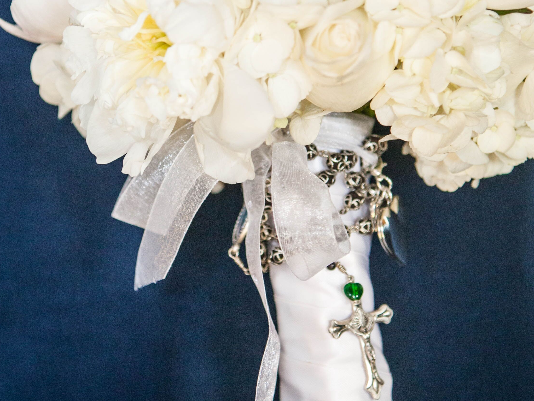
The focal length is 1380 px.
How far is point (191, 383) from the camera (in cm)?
71.3
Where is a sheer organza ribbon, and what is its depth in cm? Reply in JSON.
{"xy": [294, 229], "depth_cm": 55.2}
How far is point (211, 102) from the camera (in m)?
0.49
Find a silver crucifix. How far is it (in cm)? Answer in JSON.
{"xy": [363, 337], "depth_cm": 57.8}
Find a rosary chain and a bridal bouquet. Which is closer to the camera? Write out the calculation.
Rosary chain: at (353, 200), depth: about 58.2 cm
Bridal bouquet: at (299, 60), depth: about 49.9 cm
Compare the depths: 49.9 < 58.2
Closer: bridal bouquet
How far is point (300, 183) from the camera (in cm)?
55.4
